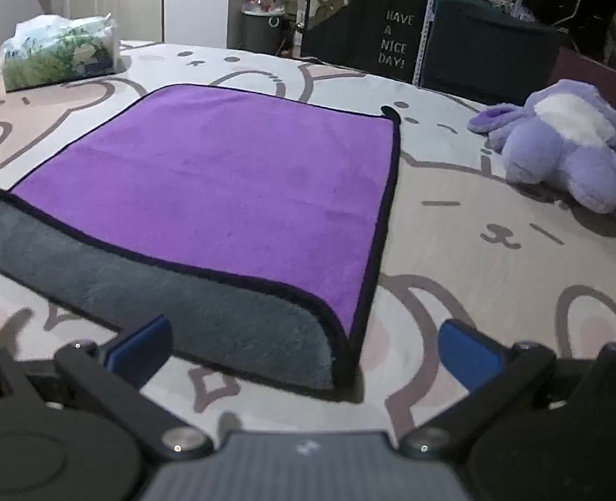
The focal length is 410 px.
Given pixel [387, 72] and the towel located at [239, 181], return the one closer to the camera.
The towel located at [239, 181] sits closer.
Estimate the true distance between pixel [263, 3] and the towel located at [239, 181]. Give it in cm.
About 213.6 centimeters, straight-line.
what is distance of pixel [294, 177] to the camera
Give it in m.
Its depth is about 0.334 meters.
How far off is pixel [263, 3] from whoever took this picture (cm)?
Pixel [263, 3] sits about 199.3 centimeters away.
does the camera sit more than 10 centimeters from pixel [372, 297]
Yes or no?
Yes.
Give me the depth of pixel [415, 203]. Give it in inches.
It's about 13.1 inches away.
